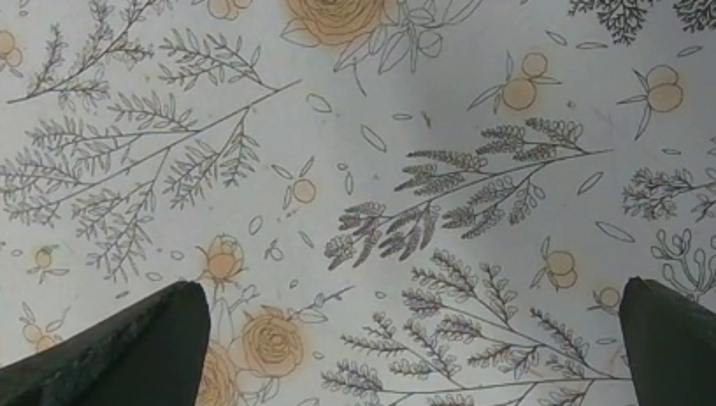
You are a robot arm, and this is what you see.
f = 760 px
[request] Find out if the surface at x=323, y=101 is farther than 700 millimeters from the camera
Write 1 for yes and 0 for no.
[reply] 0
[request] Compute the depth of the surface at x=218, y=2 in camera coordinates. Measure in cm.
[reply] 29.4
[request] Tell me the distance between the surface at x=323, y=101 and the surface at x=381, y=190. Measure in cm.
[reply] 4.0
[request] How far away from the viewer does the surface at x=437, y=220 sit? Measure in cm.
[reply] 27.5
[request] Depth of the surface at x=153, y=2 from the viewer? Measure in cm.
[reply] 30.4
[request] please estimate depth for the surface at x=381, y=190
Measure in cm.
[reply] 28.2
